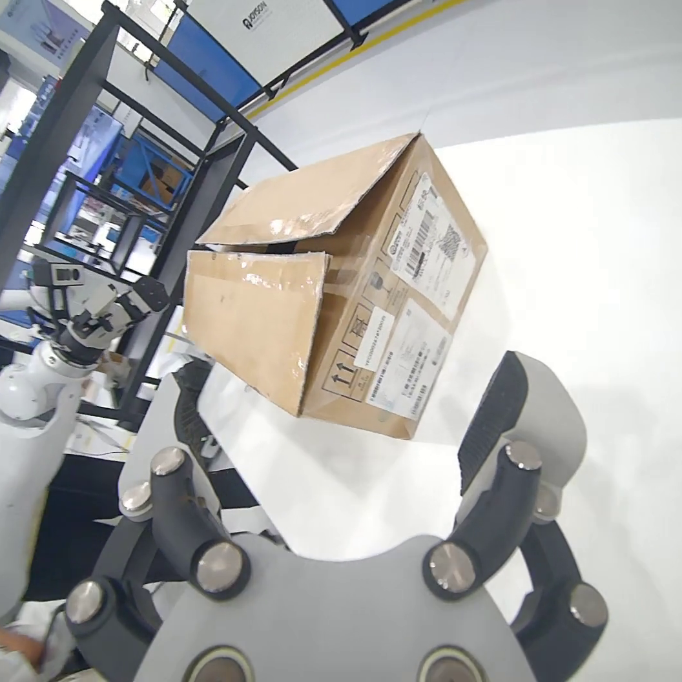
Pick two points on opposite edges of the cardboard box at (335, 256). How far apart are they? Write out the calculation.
Real size ≈ 23.2 cm
Endpoints: (277, 404), (381, 143)
Size in pixels = √((381 - 277)² + (404 - 143)²) = 281 px
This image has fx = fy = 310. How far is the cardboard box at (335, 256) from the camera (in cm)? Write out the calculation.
Distance from the camera = focal length · real size / size in pixels = 310 · 23.2 / 281 = 25.6 cm
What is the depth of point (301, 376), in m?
0.23
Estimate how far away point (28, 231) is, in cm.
70.8
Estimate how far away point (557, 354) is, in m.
0.27
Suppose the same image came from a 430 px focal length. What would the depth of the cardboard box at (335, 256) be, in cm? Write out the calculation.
Distance from the camera = focal length · real size / size in pixels = 430 · 23.2 / 281 = 35.5 cm
